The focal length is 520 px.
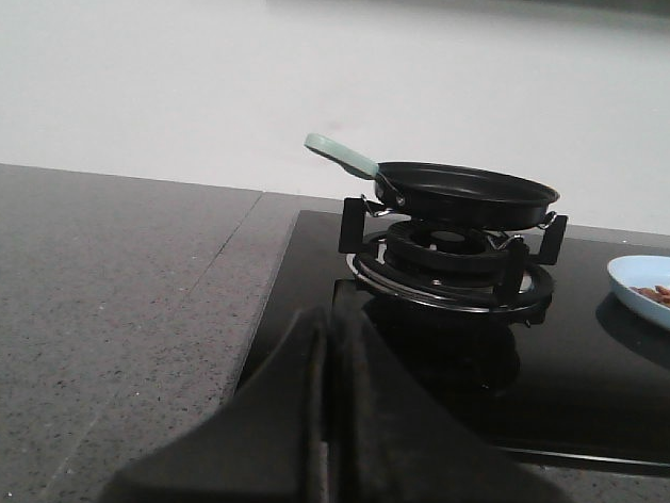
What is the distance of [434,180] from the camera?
527mm

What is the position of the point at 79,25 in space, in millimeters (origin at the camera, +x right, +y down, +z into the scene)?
(-327, -290, 662)

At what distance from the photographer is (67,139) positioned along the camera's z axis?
0.715m

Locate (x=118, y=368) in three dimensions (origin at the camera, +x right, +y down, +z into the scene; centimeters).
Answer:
(-12.1, 6.5, 29.8)

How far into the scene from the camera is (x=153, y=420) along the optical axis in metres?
0.259

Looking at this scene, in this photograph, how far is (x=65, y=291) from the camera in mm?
382

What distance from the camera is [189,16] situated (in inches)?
25.89

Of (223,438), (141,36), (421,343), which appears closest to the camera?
(223,438)

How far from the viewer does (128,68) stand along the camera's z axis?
2.233ft

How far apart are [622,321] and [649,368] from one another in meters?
0.076

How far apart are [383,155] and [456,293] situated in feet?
1.174

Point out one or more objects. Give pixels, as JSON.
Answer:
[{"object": "hob", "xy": [314, 275]}]

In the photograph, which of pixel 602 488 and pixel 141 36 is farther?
pixel 141 36

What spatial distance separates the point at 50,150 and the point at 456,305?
23.90 inches

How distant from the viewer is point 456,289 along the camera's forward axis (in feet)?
1.362

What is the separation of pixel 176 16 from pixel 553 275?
1.788 feet

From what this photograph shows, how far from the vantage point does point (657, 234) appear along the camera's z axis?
0.740 meters

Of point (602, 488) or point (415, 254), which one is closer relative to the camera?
point (602, 488)
